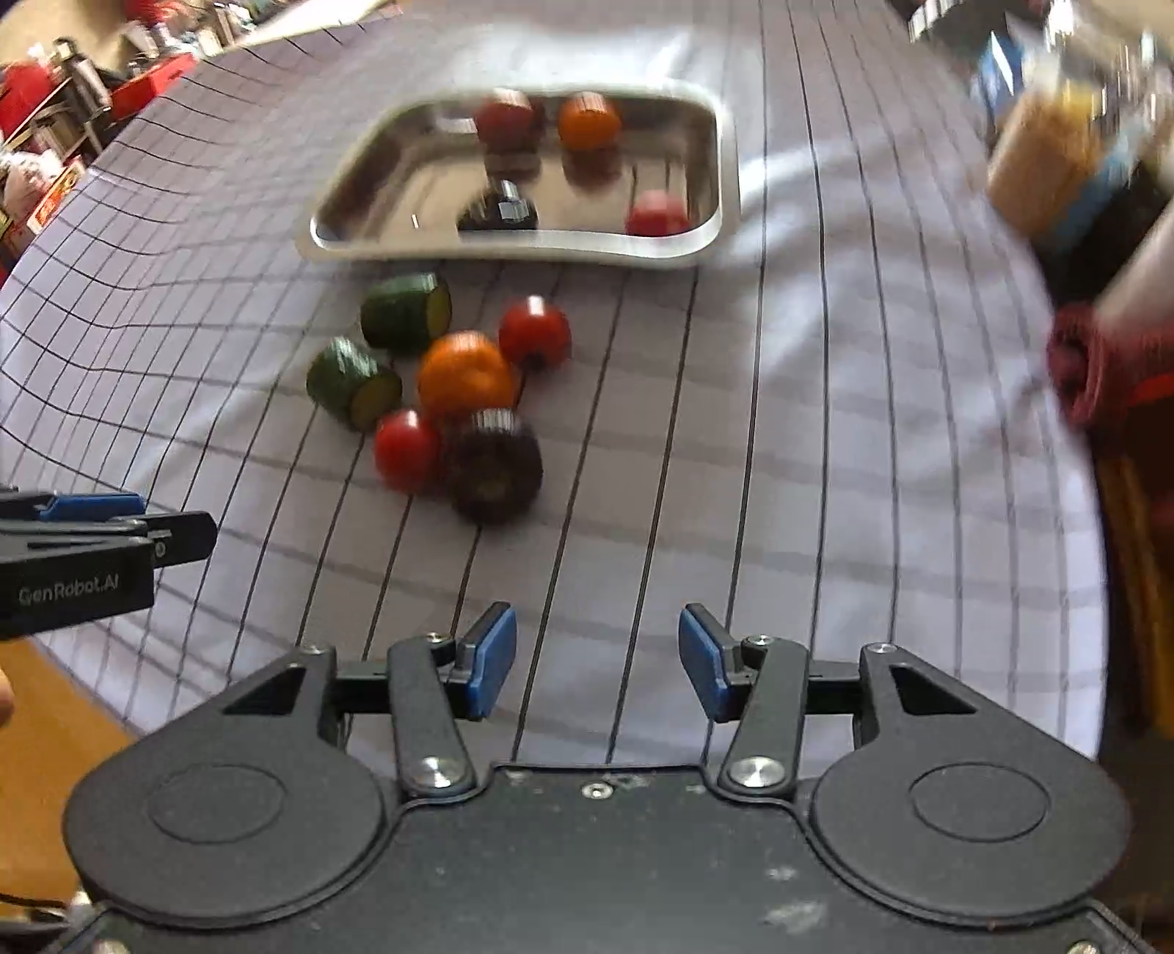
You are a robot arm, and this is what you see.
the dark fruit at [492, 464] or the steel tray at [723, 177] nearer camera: The dark fruit
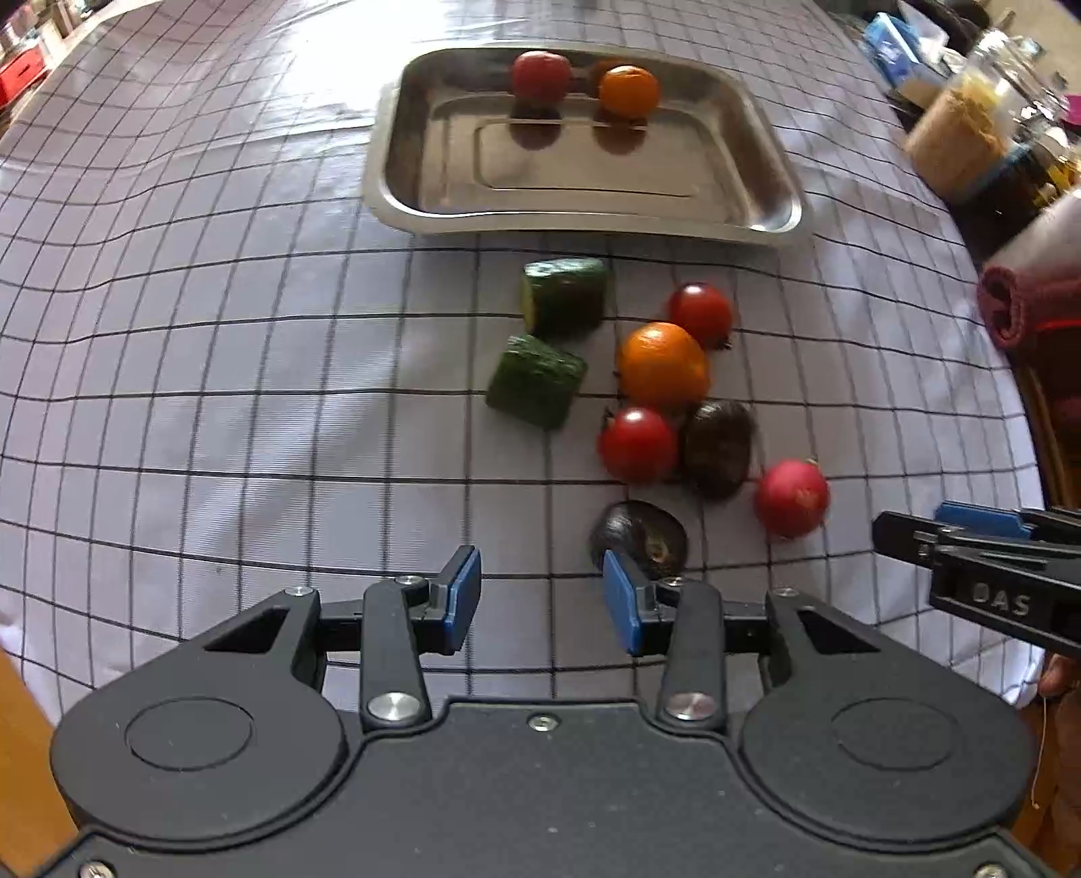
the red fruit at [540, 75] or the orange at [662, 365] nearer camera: The orange
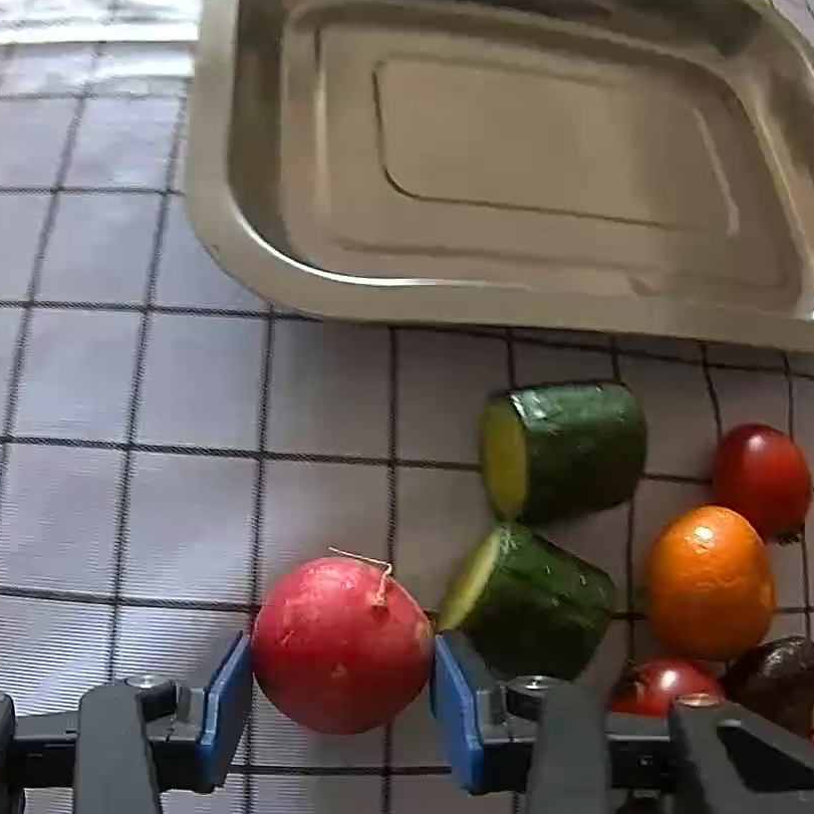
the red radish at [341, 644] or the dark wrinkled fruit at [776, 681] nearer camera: The red radish
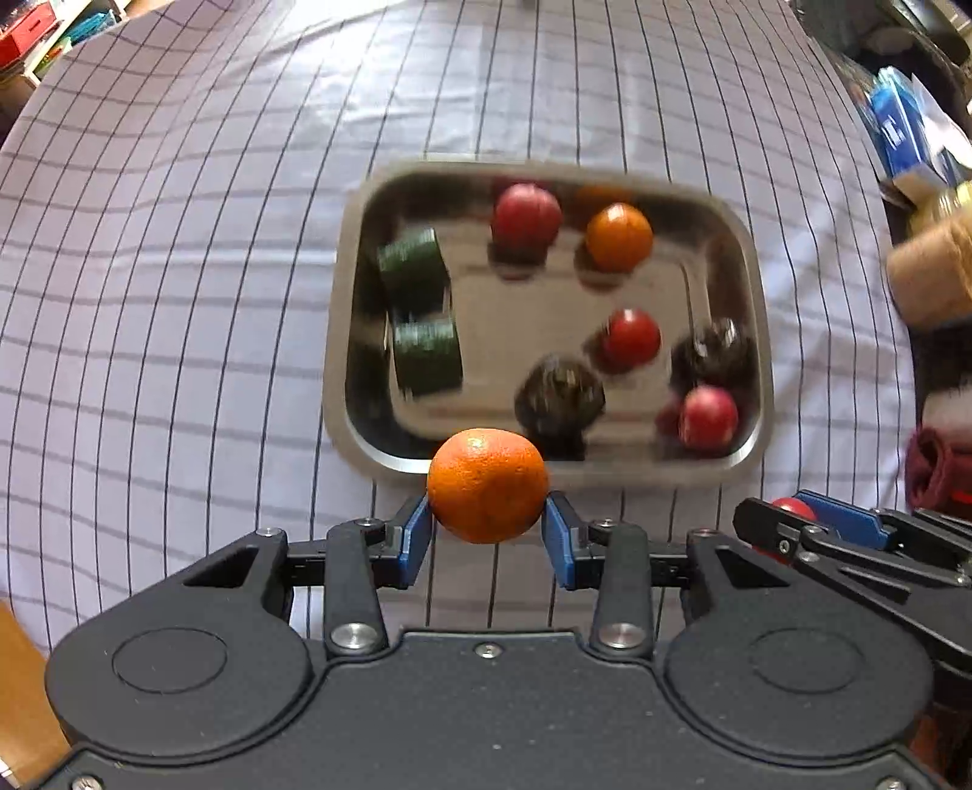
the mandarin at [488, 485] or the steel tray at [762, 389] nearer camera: The mandarin
